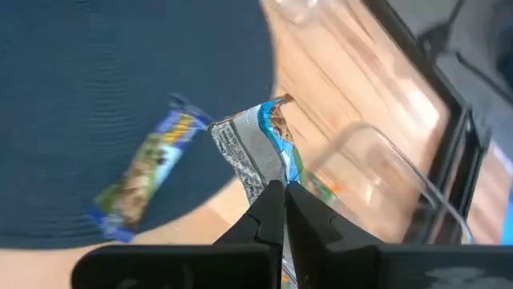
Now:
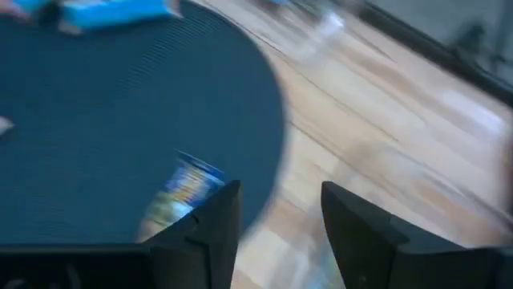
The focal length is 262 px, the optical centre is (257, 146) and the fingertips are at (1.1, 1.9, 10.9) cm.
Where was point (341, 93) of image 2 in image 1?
[325, 63]
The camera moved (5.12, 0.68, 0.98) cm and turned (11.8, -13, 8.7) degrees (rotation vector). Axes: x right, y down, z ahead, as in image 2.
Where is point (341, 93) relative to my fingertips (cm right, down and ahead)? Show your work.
Same point in image 1: (325, 63)
Lens distortion: small
With the camera's turn undone = (325, 63) rotated by (-11.8, 13, -8.7) degrees = (378, 101)
Parallax in x = 378 - 341 = 37 px
Pixels from centre = 378 - 257 = 121 px
Depth = (focal length * move right - pixels from centre * move ahead) / parallax = (262 * 5.12 - 121 * 0.98) / 37 = (1341.44 - 118.58) / 37 = 1222.86 / 37 = 33.1 cm
Right of the camera = (x - centre x) * depth / focal length = (341 - 257) * 33.1 / 262 = 10.6 cm
Down from the camera = (y - centre y) * depth / focal length = (93 - 146) * 33.1 / 262 = -6.7 cm
Offset = (right, down, depth) - fingertips = (10.6, -6.7, 33.1) - (1.1, 1.9, 10.9) = (9.5, -8.6, 22.2) cm
Would the fingertips close on that exact spot? no
